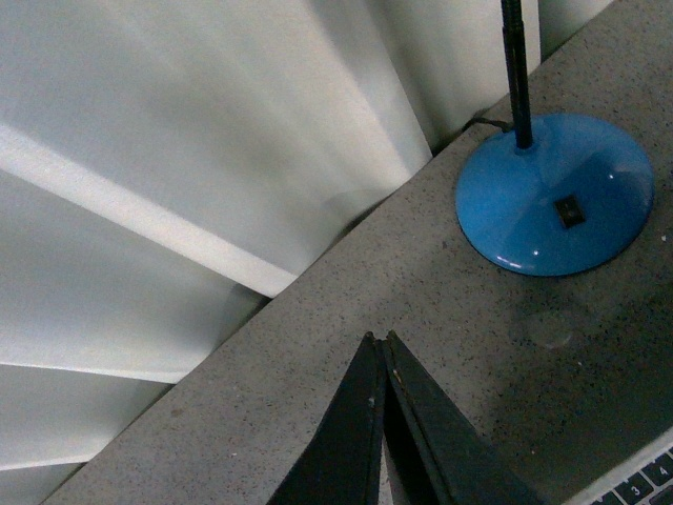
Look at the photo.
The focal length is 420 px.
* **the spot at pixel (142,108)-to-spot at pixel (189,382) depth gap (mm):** 188
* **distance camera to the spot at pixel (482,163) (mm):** 355
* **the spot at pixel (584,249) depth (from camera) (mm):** 298
